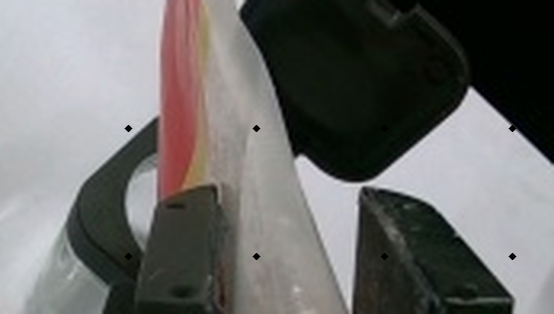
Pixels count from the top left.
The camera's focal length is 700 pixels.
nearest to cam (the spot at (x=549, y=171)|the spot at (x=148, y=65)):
The spot at (x=148, y=65)
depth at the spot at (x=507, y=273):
41.9 centimeters
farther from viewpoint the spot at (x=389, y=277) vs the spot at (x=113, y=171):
The spot at (x=113, y=171)
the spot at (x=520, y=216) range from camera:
45.3 centimeters
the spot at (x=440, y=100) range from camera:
22.2 centimeters
